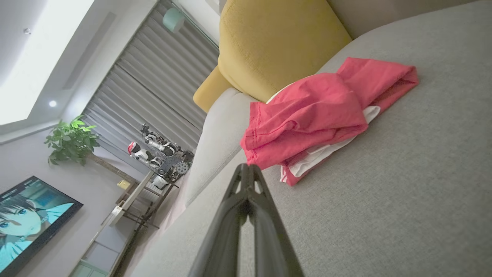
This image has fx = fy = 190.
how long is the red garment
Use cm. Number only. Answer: 22.4
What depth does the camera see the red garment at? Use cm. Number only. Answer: 22.3
